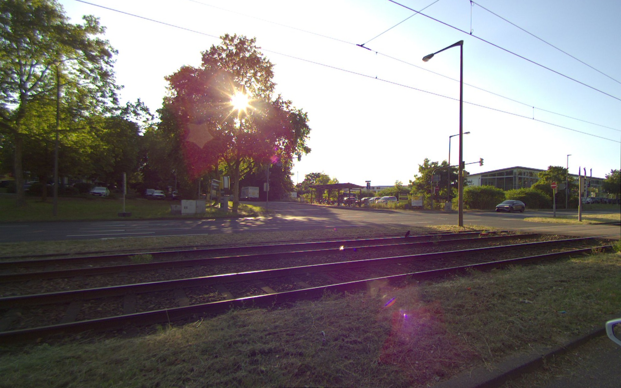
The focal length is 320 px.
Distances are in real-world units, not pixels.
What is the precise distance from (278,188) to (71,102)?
53707mm

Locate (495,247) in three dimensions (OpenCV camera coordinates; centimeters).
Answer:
(578, 156, 1010)

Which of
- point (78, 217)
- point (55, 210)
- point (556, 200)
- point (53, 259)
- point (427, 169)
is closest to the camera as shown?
point (53, 259)

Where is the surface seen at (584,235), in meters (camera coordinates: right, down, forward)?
(11.39, 1.58, 13.34)

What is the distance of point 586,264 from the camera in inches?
258

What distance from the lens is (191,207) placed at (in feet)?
88.8

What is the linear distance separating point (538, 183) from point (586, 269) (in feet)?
231

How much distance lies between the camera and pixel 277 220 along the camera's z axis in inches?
853

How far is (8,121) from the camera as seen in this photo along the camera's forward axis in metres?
22.3

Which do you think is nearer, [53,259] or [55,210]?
[53,259]

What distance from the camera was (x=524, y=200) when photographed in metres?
57.1

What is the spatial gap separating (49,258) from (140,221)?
12.4 m

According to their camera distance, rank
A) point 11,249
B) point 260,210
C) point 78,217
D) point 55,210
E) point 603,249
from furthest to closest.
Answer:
point 260,210, point 55,210, point 78,217, point 603,249, point 11,249

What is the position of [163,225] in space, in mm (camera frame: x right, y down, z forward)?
(-7717, 1456, 16487)

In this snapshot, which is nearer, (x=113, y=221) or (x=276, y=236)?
(x=276, y=236)

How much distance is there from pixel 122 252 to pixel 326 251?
5264mm

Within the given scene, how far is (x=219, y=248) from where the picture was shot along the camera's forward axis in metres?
9.15

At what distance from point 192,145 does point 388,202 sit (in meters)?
27.1

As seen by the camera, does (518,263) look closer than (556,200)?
Yes

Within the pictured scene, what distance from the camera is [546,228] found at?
16.0 meters

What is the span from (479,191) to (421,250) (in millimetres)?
47378

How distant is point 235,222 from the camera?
19112 mm

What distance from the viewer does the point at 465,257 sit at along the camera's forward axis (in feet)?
27.8
